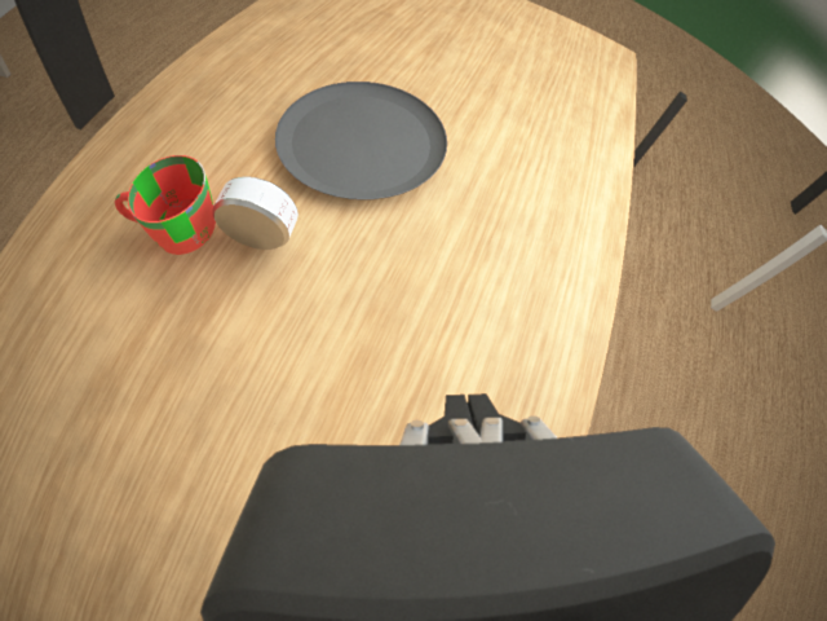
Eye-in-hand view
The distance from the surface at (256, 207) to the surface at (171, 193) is 15.4 cm.
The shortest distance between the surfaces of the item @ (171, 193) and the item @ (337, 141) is 9.4 cm.
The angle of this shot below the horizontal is 65°.
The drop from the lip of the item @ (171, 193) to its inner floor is 7.0 cm.
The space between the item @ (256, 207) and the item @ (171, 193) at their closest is 1.0 cm.
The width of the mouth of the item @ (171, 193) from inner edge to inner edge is 8.5 cm.
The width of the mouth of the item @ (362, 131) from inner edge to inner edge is 21.8 cm.
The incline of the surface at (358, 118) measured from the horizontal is 0°.
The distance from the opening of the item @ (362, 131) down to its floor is 1.3 cm.
